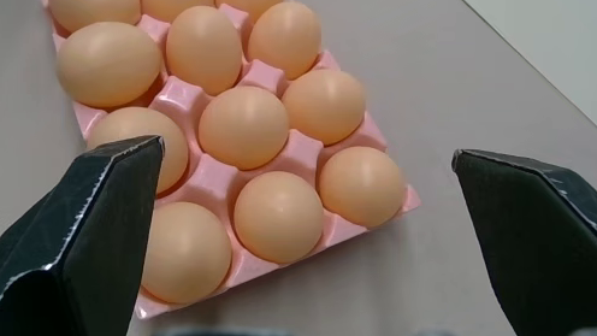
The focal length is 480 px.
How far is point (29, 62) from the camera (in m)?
0.271
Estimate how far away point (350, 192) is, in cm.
21.6
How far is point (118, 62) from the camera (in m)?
0.218
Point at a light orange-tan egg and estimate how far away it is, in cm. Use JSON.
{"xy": [243, 123], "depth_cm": 21.6}
